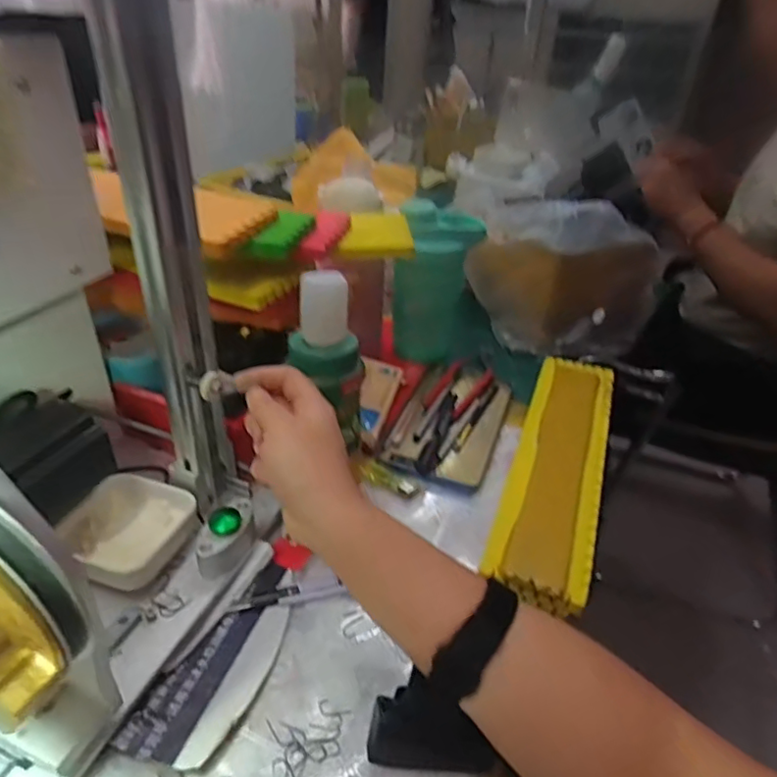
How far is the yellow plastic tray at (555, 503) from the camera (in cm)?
54.1
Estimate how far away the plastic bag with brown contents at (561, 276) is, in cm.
70.2
